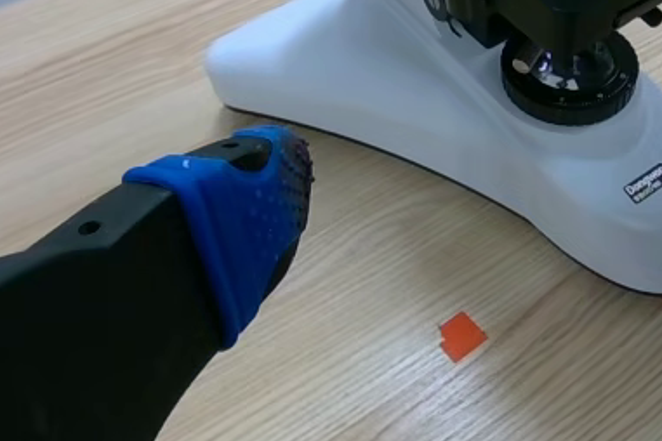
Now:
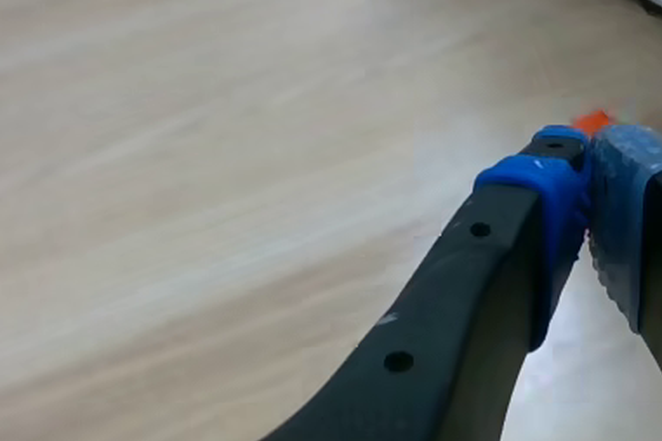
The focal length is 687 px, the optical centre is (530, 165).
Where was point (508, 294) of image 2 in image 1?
on the gripper
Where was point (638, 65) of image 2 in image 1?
[492, 261]
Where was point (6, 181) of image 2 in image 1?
out of view
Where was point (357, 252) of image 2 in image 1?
out of view
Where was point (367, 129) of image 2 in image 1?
[266, 366]
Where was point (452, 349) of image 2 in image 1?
on the gripper
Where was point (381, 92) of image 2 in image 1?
[275, 327]
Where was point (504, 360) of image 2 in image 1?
on the gripper
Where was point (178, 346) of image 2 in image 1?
out of view
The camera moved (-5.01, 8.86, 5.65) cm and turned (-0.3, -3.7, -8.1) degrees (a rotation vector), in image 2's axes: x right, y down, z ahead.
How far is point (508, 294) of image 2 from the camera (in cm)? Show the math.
Match in image 1: it moves with the camera, so can't triangulate
Estimated depth ≈ 9.2 cm
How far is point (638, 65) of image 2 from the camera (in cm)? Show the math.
Match in image 1: (492, 261)
Lens distortion: small
Without the rotation = (492, 261) rotated by (0.3, 3.7, 8.1) degrees = (523, 254)
Disparity in y = 254 - 65 = 189 px
Pixels from centre = 254 - 165 = 89 px
Depth = (focal length · move down - pixels from centre · move ahead) / disparity = (687 · 8.86 - 89 · 5.65) / 189 = (6086.82 - 502.85) / 189 = 5583.97 / 189 = 29.5 cm
